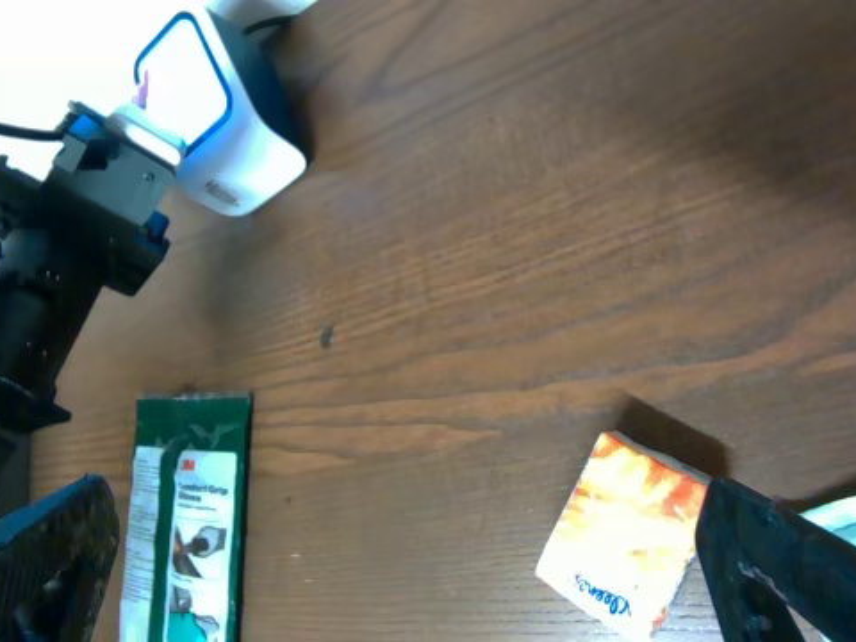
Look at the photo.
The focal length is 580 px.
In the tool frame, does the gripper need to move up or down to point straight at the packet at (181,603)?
Move down.
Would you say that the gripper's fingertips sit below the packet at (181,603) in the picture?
No.
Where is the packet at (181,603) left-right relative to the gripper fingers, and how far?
From here, 157 mm to the left.
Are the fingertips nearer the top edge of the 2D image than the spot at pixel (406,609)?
Yes.
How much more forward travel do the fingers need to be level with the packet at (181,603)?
Close to 215 mm.
